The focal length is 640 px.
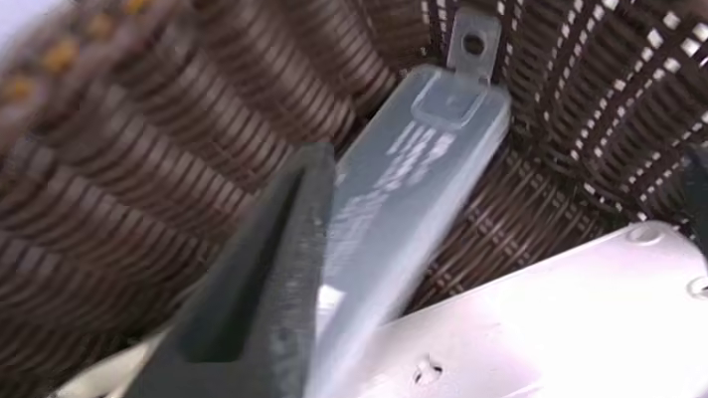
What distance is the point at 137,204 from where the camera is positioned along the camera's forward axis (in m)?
0.190

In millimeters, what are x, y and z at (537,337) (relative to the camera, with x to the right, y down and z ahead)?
(48, 36, 163)

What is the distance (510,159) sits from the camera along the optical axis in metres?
0.229

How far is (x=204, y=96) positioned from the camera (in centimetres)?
17.9

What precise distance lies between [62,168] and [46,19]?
0.112 feet

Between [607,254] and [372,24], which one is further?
[372,24]

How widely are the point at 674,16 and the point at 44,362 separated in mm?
202

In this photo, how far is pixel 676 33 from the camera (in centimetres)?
14.3

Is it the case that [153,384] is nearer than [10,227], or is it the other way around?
[153,384]

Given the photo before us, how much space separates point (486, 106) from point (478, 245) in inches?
2.09

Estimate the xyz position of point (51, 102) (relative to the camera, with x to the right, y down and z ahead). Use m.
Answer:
(-0.063, -0.021, 0.148)

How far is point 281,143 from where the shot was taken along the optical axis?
21.6 centimetres

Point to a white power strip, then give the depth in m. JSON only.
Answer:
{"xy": [541, 330], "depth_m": 0.165}

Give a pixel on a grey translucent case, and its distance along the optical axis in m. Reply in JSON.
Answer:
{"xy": [411, 162], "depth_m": 0.188}

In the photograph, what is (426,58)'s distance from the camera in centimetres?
22.3

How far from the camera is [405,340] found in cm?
18.1

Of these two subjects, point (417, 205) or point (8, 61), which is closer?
point (8, 61)

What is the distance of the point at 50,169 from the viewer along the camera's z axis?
161mm

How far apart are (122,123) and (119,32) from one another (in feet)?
0.083
